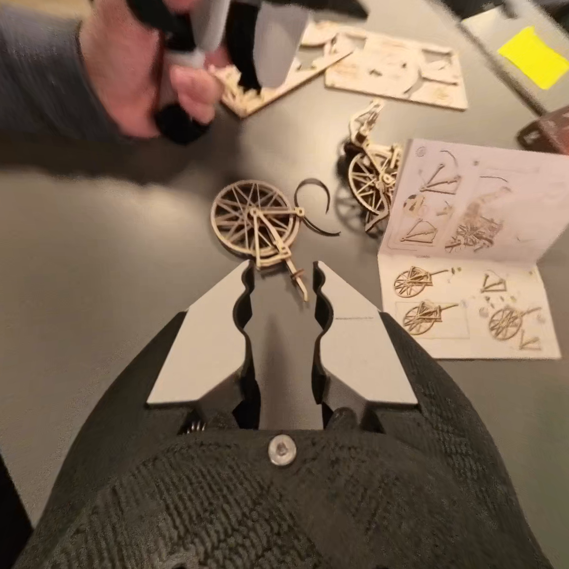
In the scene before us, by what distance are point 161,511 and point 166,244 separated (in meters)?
0.17

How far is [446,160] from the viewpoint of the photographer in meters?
0.17

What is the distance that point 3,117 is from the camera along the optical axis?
0.17 metres

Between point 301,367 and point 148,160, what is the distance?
20.9 centimetres

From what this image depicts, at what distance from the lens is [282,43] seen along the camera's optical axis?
166mm

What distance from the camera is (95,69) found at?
0.488 feet

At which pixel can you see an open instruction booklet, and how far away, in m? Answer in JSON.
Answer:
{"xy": [461, 261], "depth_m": 0.220}

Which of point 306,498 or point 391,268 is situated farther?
point 391,268

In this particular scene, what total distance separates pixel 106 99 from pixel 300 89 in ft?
0.57

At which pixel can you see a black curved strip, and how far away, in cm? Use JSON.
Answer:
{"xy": [312, 181], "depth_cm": 21.8}

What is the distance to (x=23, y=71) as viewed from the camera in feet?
0.48

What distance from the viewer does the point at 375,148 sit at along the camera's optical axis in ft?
0.72

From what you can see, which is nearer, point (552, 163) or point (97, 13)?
point (97, 13)

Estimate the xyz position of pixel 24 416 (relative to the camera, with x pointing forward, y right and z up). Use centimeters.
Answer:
(14.5, -15.8, -8.0)

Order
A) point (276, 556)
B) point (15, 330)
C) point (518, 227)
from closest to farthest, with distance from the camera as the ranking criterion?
point (276, 556) < point (15, 330) < point (518, 227)

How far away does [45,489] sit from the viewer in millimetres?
138

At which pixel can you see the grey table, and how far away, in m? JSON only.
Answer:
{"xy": [92, 277], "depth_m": 0.170}

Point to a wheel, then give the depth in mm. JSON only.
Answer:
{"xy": [369, 178], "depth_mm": 214}

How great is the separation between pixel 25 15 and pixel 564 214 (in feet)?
1.35

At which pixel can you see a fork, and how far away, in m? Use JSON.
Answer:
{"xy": [255, 221], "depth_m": 0.190}

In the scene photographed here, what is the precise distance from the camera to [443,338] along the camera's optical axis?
0.650 ft

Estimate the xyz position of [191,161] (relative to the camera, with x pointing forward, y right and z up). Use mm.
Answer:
(205, -80, 105)
